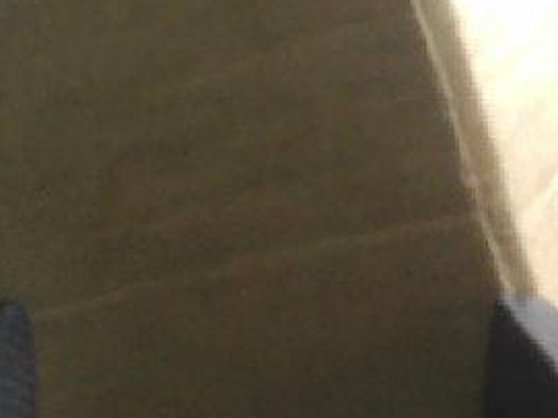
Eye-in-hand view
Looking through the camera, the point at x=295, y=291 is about 12.8 centimeters away.
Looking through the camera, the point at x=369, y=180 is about 12.1 centimeters away.
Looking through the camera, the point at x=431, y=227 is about 12.1 centimeters away.
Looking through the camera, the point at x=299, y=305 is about 12.9 centimeters away.
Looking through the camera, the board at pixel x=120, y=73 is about 12.5 centimeters away.
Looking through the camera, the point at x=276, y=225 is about 12.6 centimeters away.
